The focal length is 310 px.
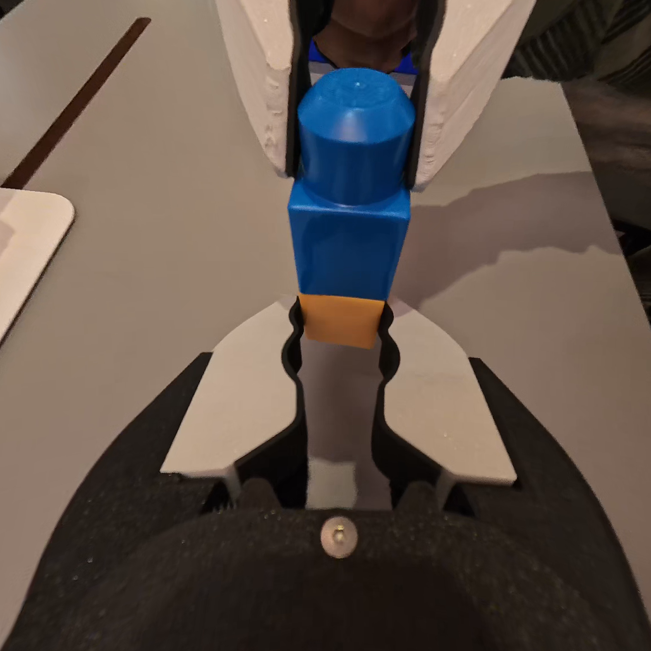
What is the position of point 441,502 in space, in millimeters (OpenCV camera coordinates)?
(25, 37, 65)

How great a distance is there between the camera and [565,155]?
0.352 metres

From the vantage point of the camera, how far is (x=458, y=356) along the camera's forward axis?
9.1 centimetres

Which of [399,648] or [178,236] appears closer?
[399,648]

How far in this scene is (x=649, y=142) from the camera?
5.105 ft

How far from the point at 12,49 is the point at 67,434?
19.62 inches

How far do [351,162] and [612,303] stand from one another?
0.326 meters

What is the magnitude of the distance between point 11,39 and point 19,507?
0.554 metres

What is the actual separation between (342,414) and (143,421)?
0.541 ft

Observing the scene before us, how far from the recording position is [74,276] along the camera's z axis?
26.7 cm

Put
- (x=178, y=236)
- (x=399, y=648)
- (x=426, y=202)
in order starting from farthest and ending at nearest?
(x=426, y=202)
(x=178, y=236)
(x=399, y=648)

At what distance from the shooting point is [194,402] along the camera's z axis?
0.078 metres

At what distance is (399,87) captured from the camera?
0.066 m

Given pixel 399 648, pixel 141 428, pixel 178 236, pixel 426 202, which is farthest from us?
pixel 426 202

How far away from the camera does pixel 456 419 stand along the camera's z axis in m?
0.072

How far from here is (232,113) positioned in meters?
0.365

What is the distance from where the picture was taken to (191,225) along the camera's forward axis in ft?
0.962

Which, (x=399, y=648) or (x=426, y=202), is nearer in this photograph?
(x=399, y=648)

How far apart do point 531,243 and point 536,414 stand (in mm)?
170

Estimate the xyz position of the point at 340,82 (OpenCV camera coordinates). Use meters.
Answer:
(0.004, -0.053, 0.067)

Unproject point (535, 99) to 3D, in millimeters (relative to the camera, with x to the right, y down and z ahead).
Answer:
(283, -303, 399)

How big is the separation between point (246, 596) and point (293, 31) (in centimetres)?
10.2

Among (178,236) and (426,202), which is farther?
(426,202)
